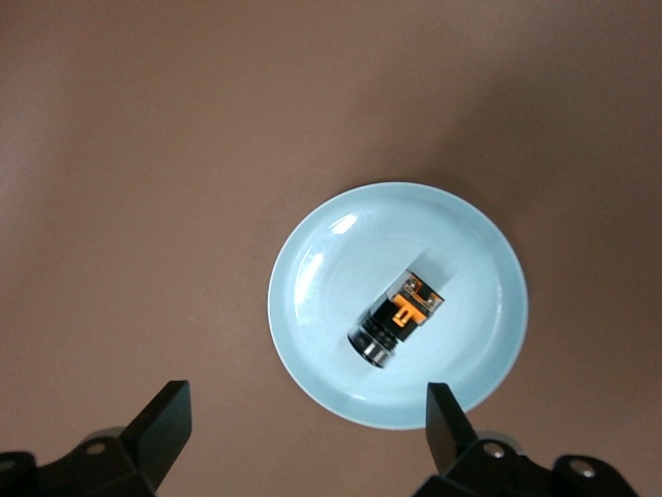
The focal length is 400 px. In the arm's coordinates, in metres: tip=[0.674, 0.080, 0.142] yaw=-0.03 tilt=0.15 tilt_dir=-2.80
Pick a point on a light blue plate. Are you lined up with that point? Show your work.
Light blue plate: at (357, 242)
Spot straight below the gripper: (348, 307)
Error right in the picture: about 0.008 m
Error up in the picture: about 0.049 m
Picture right, in the arm's axes = (cos(yaw), sin(yaw)) = (cos(-0.03), sin(-0.03)) = (1.000, -0.030)
Picture up, in the arm's axes = (-sin(yaw), cos(yaw)) = (0.030, 1.000)
Move = error right * picture right + error up * picture up = 0.008 * (1.000, -0.030) + 0.049 * (0.030, 1.000) = (0.009, 0.049) m
Goal = tip + move = (0.674, 0.080) + (0.009, 0.049) = (0.683, 0.129) m
Distance to move = sqrt(0.009^2 + 0.049^2) = 0.050 m
Lined up (within 0.02 m)? 0.050 >= 0.02, so no
